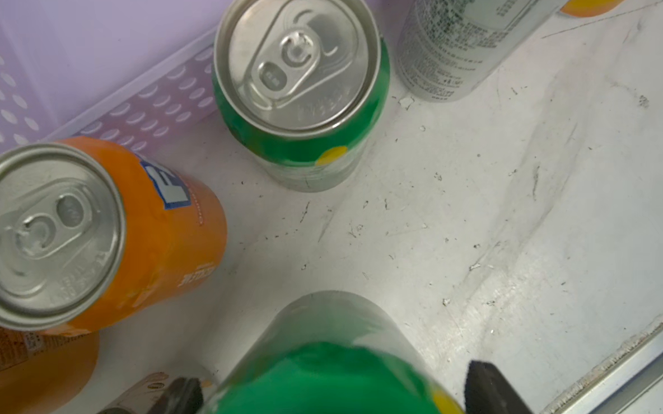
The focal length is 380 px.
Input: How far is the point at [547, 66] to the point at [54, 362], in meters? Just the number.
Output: 0.31
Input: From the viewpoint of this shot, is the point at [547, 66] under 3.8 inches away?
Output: no
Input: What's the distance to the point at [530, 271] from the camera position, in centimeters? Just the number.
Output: 23
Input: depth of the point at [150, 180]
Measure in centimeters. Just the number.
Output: 13
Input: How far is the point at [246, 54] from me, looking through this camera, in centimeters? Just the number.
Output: 12
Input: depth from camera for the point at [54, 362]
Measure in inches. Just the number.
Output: 7
